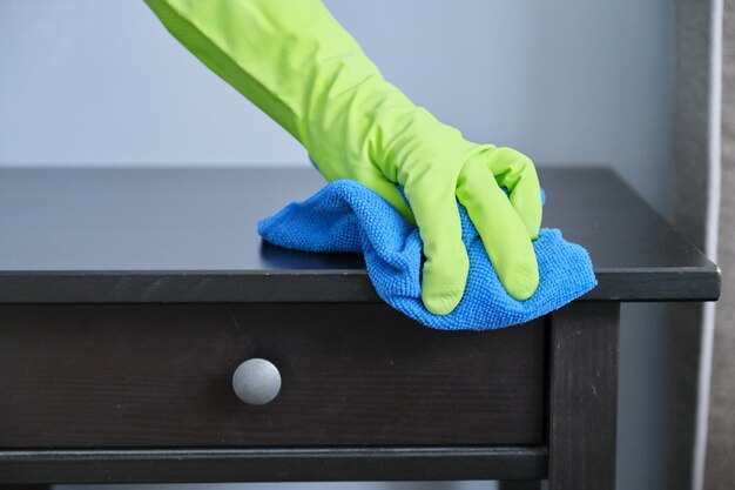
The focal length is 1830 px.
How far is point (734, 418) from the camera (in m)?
1.55
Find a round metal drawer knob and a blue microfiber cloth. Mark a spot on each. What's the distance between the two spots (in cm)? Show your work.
Round metal drawer knob: pixel (256, 381), depth: about 120.3 cm
Blue microfiber cloth: pixel (402, 257), depth: about 115.1 cm
Gap across the image: about 12.5 cm
Depth gap = 120.3 - 115.1 = 5.2 cm
Distance = sqrt(gap across the image^2 + depth gap^2) = sqrt(12.5^2 + 5.2^2) = 13.5 cm
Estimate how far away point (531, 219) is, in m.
1.20
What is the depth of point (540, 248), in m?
1.19
